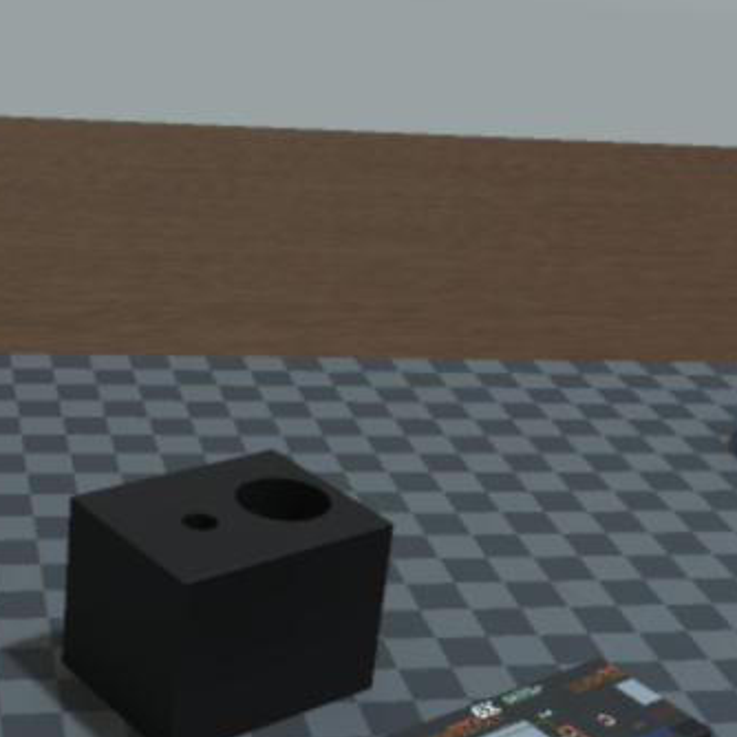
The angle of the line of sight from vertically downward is 69°.
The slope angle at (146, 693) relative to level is 90°.
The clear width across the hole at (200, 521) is 11 mm.
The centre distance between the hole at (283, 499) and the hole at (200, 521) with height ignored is 32 mm.
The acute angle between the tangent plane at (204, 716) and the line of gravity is 0°.
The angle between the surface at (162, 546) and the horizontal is 1°.
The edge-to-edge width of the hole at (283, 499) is 30 mm.
